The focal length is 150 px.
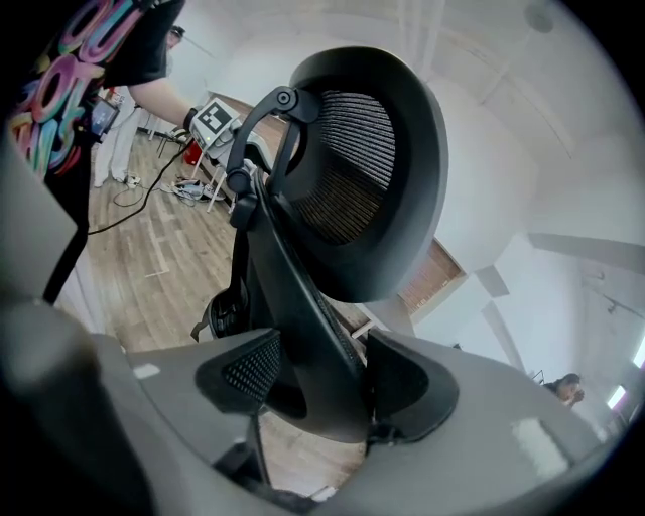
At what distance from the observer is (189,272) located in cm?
94.2

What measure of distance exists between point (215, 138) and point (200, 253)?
129.0 centimetres

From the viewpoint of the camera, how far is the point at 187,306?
777 mm

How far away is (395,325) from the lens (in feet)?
3.039

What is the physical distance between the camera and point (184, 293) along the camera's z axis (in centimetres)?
81.7

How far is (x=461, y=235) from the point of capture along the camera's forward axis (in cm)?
118.5

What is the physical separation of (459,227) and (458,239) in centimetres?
11.9

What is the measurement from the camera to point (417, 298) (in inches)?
56.68

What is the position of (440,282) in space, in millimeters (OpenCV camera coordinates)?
(1214, 276, 1347)

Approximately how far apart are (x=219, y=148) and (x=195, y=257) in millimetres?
1226

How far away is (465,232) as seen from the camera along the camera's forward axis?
1.167 meters

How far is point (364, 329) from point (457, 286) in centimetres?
113.1

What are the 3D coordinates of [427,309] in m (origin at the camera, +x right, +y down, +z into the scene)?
(1.073, 0.558, 1.353)

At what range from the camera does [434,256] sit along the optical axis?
1.335 meters

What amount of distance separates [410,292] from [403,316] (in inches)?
16.34

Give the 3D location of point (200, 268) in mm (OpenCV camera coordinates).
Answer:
(-1013, 101, 1033)

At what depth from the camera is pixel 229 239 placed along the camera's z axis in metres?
1.511
